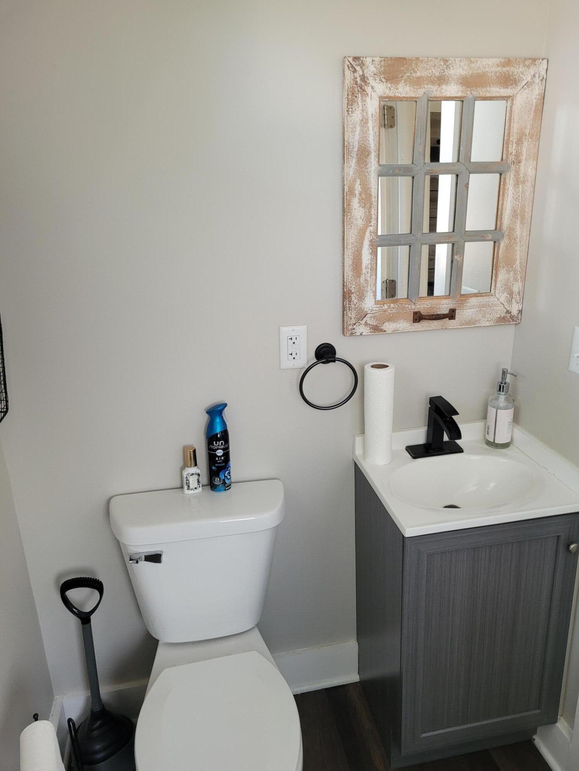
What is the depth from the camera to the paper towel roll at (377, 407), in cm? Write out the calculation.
Edge pixels: (379, 362), (379, 465)
Physical span parallel to the image plane ≈ 27.8 cm
Apparent span = 465 - 362 = 103 px
Focal length ≈ 580 px
Depth = focal length · physical span / apparent span = 580 · 27.8 / 103 = 156.5 cm
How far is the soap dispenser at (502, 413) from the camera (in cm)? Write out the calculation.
Edge pixels: (503, 368), (497, 448)
Physical span parallel to the image plane ≈ 22.6 cm
Apparent span = √((503 - 497)² + (448 - 368)²) = 80 px
Depth = focal length · physical span / apparent span = 580 · 22.6 / 80 = 163.8 cm
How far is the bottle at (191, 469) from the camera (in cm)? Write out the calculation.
Edge pixels: (187, 444), (192, 494)
Physical span parallel to the image plane ≈ 13.1 cm
Apparent span = √((192 - 187)² + (494 - 444)²) = 50 px
Depth = focal length · physical span / apparent span = 580 · 13.1 / 50 = 152.0 cm
